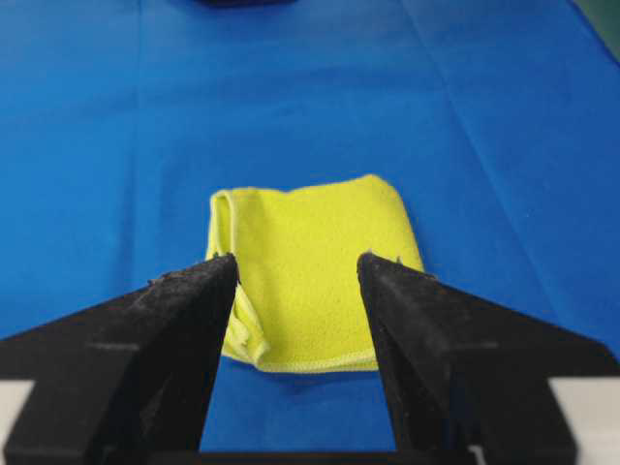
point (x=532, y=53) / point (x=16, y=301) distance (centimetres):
50.1
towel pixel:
(x=315, y=266)
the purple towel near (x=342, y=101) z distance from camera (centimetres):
not in this picture
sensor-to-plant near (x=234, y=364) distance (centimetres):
no plant in this image
